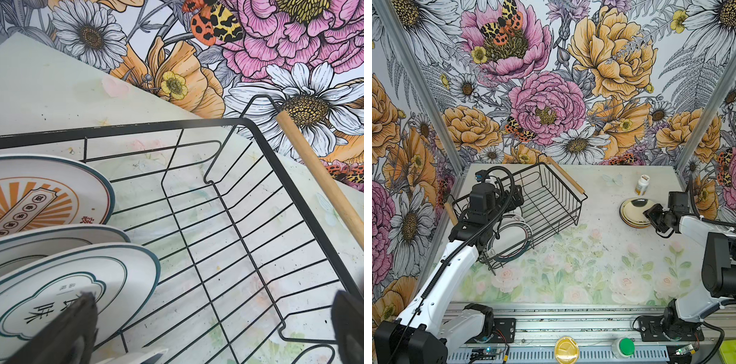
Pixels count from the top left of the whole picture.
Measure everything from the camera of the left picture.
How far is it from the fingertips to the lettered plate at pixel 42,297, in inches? 6.6
